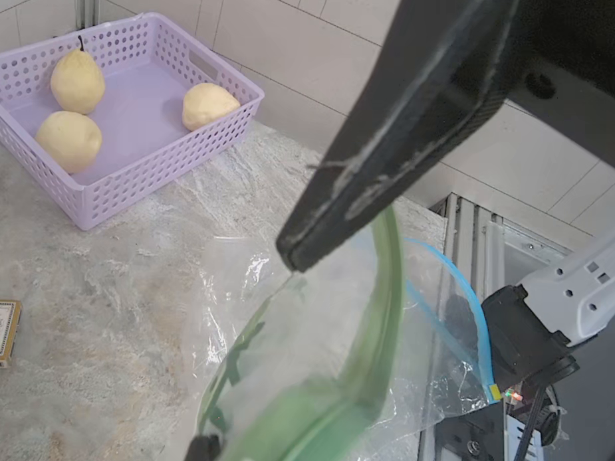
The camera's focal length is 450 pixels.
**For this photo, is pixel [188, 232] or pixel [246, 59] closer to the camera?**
pixel [188, 232]

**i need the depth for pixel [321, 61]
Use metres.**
about 0.71 m

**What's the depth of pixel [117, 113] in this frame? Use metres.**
about 0.62 m

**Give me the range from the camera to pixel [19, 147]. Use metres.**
about 0.49 m

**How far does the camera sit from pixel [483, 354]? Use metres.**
about 0.52 m

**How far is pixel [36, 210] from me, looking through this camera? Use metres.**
about 0.48 m

